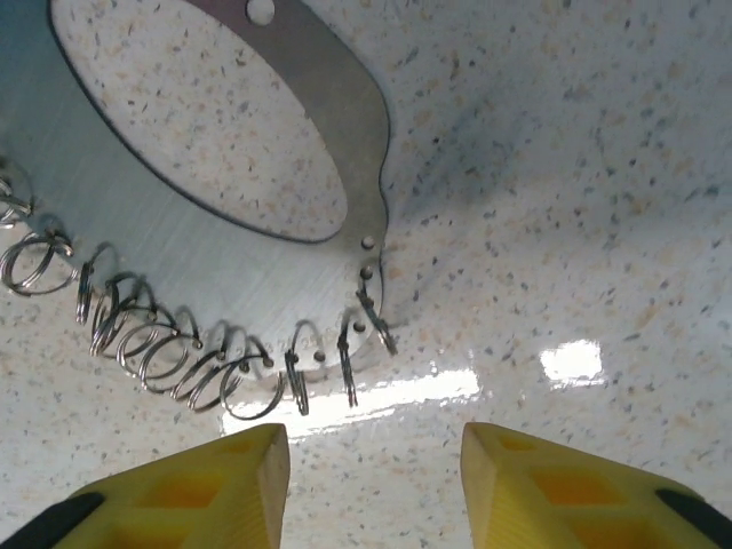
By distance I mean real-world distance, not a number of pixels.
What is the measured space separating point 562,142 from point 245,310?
0.373 feet

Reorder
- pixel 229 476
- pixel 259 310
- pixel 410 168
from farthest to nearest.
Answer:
pixel 259 310, pixel 410 168, pixel 229 476

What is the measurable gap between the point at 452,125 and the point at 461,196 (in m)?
0.020

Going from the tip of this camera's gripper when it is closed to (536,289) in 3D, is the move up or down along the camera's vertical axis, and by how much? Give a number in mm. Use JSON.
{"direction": "up", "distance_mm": 31}

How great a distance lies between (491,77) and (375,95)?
0.033 m

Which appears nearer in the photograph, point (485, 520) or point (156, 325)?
point (485, 520)

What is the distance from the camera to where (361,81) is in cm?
12.9

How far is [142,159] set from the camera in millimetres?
149

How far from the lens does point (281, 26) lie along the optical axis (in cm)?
12.9

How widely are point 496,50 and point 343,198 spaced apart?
0.060 metres

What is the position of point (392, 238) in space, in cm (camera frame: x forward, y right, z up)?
(14.1, 0.8, 1.3)

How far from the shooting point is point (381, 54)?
126 millimetres

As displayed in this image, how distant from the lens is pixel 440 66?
0.125 m

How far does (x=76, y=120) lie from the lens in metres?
0.149

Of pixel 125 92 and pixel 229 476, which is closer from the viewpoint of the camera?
pixel 229 476

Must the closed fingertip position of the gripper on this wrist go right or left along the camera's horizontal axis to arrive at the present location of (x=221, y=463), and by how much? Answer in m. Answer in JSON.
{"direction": "left", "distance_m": 0.025}

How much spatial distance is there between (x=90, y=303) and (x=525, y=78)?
16.8cm

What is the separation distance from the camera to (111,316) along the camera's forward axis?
0.163m

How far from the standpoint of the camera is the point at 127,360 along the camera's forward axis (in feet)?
0.568

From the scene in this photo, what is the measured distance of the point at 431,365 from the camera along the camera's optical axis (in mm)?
150

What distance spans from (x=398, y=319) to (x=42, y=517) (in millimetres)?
105

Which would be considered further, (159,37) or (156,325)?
(156,325)

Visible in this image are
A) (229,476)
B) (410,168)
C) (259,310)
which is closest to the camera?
(229,476)

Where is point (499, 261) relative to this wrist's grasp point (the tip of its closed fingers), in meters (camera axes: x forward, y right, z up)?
(0.043, 0.039, 0.040)

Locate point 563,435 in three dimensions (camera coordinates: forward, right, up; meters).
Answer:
(0.148, 0.065, -0.052)

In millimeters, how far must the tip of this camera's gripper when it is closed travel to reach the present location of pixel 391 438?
72

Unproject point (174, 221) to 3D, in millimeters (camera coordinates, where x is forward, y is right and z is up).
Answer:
(153, -66, 20)
